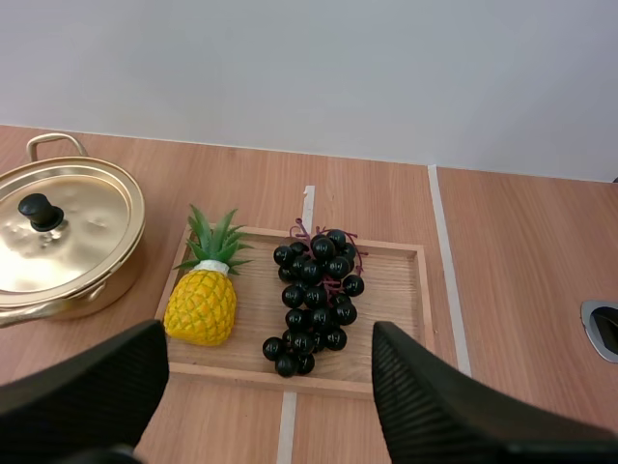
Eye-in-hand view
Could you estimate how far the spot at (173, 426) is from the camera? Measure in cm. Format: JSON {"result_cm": 31.7}
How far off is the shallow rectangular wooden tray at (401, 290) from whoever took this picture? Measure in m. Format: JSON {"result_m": 0.394}
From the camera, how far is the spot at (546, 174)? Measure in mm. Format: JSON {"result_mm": 513}
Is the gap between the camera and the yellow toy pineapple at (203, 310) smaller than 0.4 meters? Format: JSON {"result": true}
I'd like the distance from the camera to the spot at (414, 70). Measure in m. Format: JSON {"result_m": 0.404}
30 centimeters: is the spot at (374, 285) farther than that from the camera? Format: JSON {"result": true}
